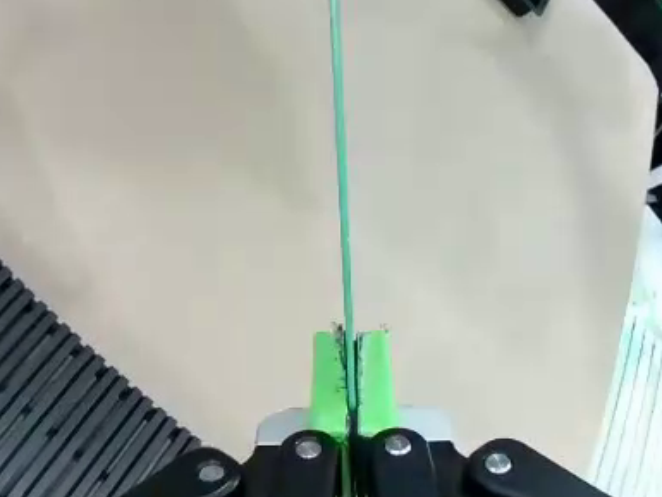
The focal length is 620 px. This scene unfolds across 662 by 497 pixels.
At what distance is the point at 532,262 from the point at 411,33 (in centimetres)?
23.7

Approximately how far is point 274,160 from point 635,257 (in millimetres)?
441

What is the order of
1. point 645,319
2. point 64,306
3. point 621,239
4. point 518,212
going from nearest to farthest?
point 64,306 < point 518,212 < point 621,239 < point 645,319

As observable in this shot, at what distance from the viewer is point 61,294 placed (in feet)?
1.01

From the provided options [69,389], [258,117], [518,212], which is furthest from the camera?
[518,212]

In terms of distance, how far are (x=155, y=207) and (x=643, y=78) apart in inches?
31.22

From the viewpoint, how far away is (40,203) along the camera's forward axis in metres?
0.32

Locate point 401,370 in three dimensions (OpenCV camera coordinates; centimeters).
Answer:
(4.7, 8.3, 41.4)

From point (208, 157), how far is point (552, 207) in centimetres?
34.8

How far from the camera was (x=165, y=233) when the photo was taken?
13.96 inches

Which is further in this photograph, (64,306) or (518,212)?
(518,212)

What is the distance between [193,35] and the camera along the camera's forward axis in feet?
1.36

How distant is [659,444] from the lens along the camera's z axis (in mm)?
794

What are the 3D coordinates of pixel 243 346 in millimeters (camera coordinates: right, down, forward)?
(-51, 57, 358)

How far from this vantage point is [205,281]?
1.177 ft

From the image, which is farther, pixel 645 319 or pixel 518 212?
pixel 645 319

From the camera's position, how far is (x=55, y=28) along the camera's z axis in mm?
356

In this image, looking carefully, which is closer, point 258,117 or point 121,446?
point 121,446

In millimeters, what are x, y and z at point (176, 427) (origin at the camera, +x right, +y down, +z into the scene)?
(-79, 92, 304)

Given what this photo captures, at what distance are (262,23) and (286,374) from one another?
263 mm

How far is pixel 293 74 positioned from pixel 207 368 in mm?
230

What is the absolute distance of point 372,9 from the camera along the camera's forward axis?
0.53 metres

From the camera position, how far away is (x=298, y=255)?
40.0 cm
